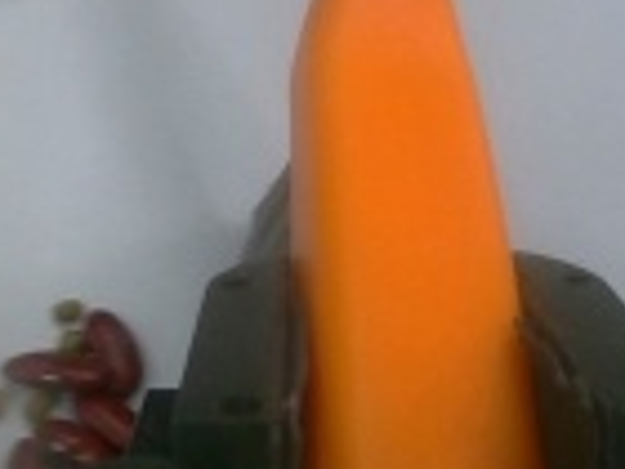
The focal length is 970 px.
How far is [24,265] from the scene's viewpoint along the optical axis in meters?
0.170

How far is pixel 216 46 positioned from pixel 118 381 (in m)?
0.083

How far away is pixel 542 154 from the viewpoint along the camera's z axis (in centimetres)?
21.1

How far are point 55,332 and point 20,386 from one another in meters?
0.012

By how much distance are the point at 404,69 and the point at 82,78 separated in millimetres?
117

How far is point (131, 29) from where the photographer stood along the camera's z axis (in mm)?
209

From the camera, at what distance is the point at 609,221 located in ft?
0.668

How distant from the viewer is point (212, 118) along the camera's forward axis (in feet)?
0.653

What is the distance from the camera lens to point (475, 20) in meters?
0.232

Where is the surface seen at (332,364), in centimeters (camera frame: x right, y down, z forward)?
(0.2, 1.2, 8.7)

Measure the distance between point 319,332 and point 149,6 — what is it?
143mm

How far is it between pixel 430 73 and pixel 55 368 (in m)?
0.090

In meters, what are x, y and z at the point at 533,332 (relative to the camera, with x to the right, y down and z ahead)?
(0.020, 0.009, 0.089)

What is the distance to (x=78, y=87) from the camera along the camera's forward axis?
19.7 centimetres

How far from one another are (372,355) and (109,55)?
135 millimetres

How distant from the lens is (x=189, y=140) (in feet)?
0.637

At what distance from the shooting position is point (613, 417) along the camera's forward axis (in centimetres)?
7.2

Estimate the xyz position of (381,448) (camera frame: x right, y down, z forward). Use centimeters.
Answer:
(0.6, 1.8, 8.1)
